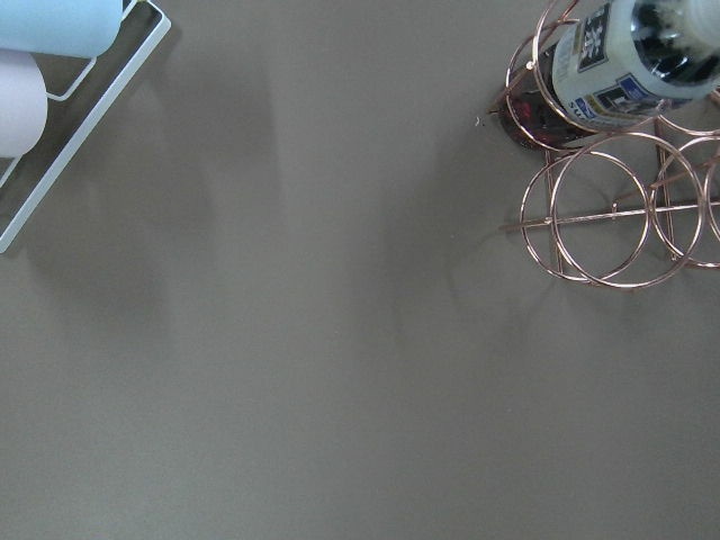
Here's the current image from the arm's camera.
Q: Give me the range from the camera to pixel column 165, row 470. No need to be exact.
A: 42 centimetres
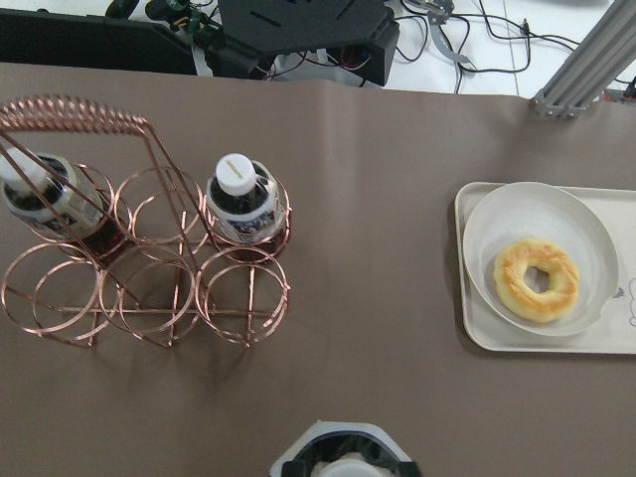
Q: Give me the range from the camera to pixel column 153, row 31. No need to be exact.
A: 61 centimetres
